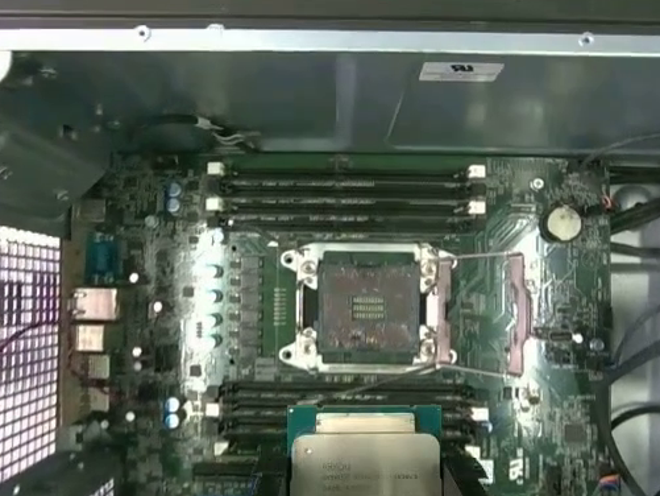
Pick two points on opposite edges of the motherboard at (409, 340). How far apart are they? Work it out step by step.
Physical size ≈ 30.2 cm
Edges: (73, 334), (609, 345)
Size in pixels = sqrt((609 - 73)^2 + (345 - 334)^2) = 536 px
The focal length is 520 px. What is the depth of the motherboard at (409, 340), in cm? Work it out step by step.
Depth = focal length * physical size / size in pixels = 520 * 30.2 / 536 = 29.3 cm
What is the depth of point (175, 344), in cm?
30.6
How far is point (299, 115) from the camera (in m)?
0.246
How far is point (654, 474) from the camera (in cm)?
31.5
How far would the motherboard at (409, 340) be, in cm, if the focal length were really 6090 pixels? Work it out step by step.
Depth = focal length * physical size / size in pixels = 6090 * 30.2 / 536 = 343.1 cm
